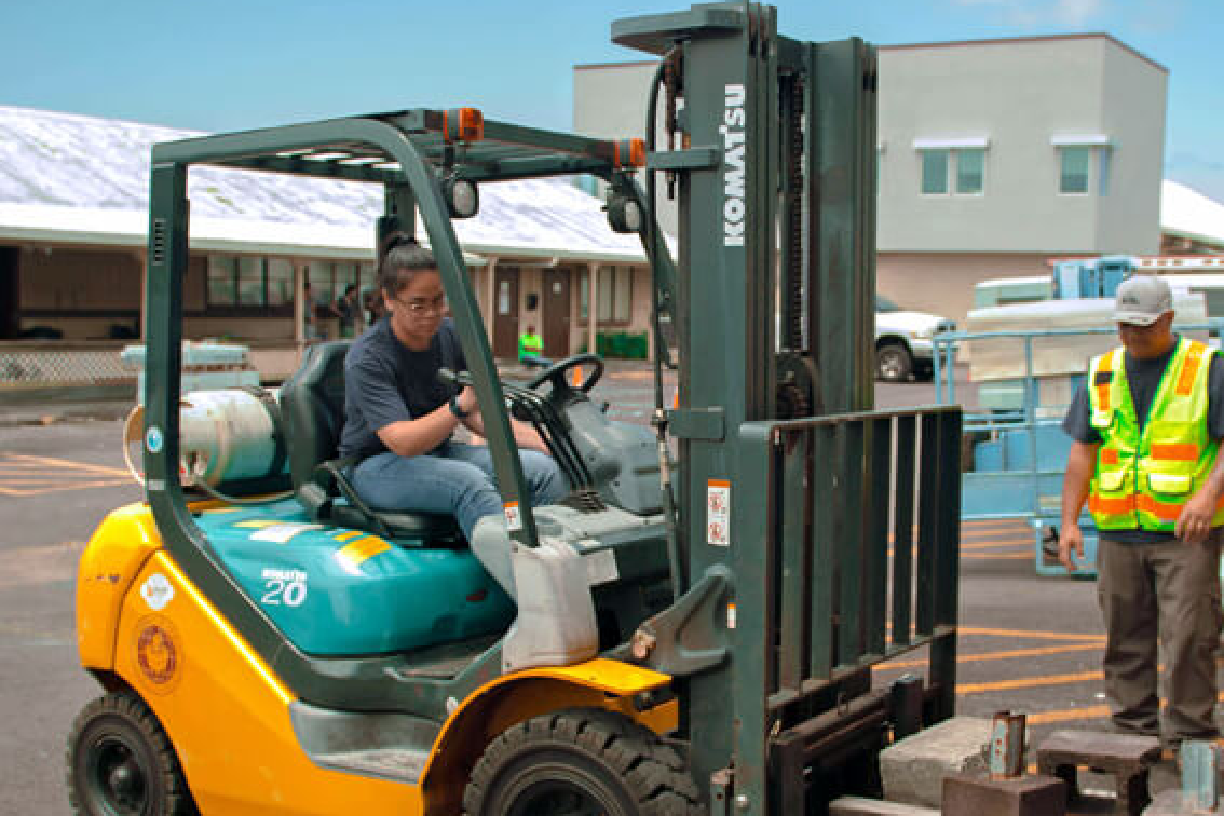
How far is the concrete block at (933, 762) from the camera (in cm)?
404.3
